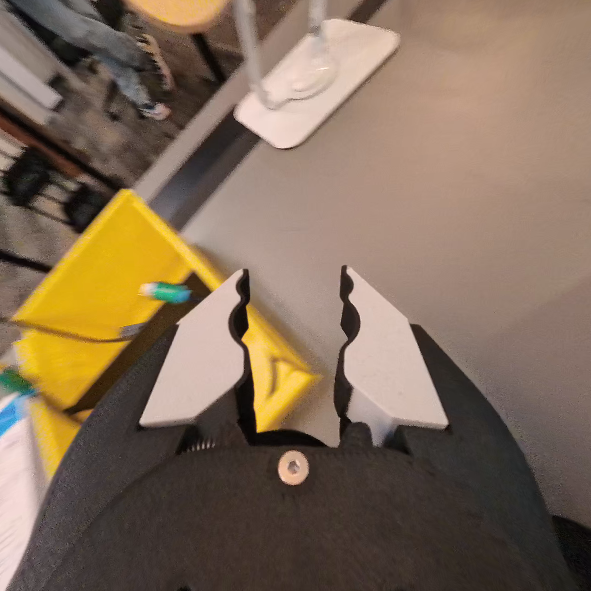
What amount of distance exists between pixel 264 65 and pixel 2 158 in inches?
146.65

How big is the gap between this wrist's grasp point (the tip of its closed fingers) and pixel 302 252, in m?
0.16

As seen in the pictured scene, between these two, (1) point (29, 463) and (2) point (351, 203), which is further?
(1) point (29, 463)

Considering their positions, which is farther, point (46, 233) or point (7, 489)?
point (46, 233)

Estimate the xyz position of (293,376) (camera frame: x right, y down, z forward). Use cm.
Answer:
(-0.1, 6.6, 20.1)

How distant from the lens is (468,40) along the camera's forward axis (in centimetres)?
30.8

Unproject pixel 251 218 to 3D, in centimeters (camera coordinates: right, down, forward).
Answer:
(-6.2, -10.8, 34.8)

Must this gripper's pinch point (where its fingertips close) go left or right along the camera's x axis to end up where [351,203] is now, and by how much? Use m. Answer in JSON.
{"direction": "right", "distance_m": 0.067}

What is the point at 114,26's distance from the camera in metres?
1.63

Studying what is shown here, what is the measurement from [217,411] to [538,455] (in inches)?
9.72

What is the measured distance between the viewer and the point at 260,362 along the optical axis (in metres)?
0.27

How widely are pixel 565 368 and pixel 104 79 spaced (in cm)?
381.8

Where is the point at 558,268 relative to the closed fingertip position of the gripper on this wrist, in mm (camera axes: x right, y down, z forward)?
(223, -7, 59)

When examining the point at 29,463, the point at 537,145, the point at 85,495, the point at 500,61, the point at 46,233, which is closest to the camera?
the point at 85,495

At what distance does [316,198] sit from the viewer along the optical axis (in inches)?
12.57

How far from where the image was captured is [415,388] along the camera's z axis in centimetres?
6.9

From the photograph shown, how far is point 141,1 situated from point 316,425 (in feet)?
1.33

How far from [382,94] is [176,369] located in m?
0.41

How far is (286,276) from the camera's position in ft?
0.99

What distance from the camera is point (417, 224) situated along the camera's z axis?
264 millimetres

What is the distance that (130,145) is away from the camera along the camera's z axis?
1.92 m

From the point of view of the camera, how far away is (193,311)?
0.323 ft

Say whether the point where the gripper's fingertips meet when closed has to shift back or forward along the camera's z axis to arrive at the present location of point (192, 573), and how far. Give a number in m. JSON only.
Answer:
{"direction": "back", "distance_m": 0.114}

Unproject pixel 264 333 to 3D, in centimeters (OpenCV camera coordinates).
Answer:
(-2.6, 3.2, 20.8)

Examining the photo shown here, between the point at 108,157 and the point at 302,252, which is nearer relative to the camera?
the point at 302,252

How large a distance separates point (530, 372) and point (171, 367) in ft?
0.85

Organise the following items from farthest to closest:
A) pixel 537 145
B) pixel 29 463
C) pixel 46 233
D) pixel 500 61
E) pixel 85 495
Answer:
pixel 46 233 > pixel 29 463 > pixel 500 61 > pixel 537 145 > pixel 85 495
